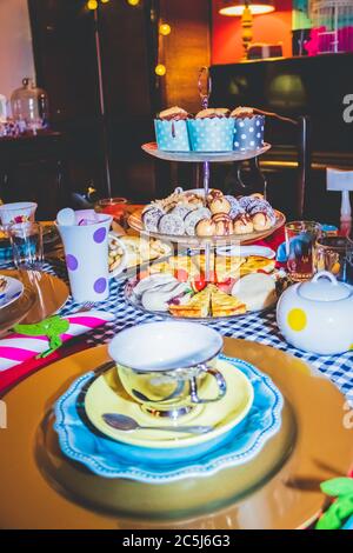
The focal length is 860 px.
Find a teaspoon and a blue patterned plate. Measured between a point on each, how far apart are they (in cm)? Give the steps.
Teaspoon: at (135, 426), depth ~ 76.9 cm
Blue patterned plate: at (170, 459), depth ~ 73.9 cm
Offset across the image ~ 3.9 cm
Depth offset = 76.9 - 73.9 = 3.0 cm
Distance = sqrt(offset across the image**2 + depth offset**2) = sqrt(3.9**2 + 3.0**2) = 4.9 cm
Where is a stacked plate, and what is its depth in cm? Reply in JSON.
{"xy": [164, 442], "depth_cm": 73.6}
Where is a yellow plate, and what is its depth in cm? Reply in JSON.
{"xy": [200, 415], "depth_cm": 78.5}
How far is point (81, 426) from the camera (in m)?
0.79
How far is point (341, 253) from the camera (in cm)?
113.2
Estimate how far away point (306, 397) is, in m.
0.84
